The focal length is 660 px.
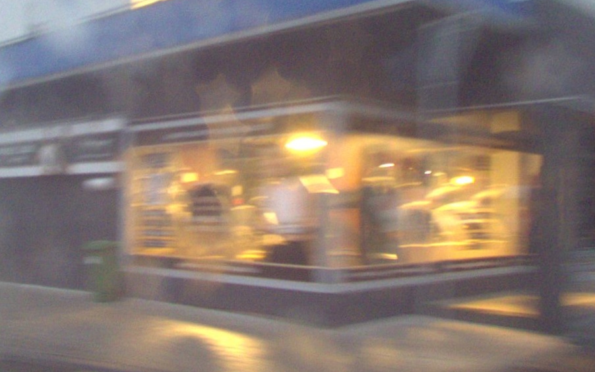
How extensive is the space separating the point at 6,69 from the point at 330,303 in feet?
26.3

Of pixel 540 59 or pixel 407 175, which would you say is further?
pixel 407 175

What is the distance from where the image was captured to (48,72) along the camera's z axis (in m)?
11.5

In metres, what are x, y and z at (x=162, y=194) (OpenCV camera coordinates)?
(-2.16, 0.13, 10.36)

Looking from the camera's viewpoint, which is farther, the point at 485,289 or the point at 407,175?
the point at 485,289

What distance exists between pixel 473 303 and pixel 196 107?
492cm

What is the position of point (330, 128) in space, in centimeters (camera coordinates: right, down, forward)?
(40, -72, 866)

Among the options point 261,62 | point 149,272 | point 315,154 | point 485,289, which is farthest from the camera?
point 485,289

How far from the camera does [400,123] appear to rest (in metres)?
9.65

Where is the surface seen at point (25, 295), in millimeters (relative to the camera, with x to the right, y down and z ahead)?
(-4652, 1826, 10695)

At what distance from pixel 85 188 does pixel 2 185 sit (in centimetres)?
279

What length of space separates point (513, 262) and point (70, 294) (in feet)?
25.2

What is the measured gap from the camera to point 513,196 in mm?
12208

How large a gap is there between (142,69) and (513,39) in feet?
18.0

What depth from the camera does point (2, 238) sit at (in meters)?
12.9

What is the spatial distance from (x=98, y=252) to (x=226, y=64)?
3451mm

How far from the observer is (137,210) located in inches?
427

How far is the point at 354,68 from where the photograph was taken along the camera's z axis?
8.94 meters

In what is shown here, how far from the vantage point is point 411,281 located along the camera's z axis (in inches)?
384

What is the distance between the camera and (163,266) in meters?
10.3

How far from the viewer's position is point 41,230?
1214 centimetres

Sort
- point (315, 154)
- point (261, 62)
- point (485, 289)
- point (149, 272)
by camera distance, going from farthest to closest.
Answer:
1. point (485, 289)
2. point (149, 272)
3. point (261, 62)
4. point (315, 154)

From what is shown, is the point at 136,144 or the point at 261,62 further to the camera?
the point at 136,144
